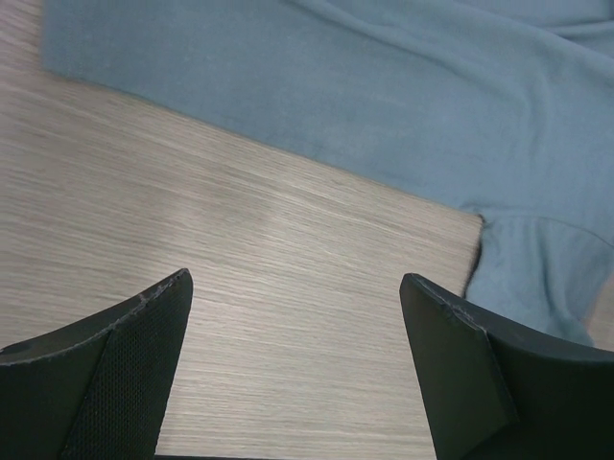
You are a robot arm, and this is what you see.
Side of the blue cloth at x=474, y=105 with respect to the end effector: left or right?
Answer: Compared with the jaws, the blue cloth at x=474, y=105 is off to the right.
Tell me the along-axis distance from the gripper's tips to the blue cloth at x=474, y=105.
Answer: Depth-wise, along the approach, the blue cloth at x=474, y=105 lies in front of the fingers by 0.227 m.
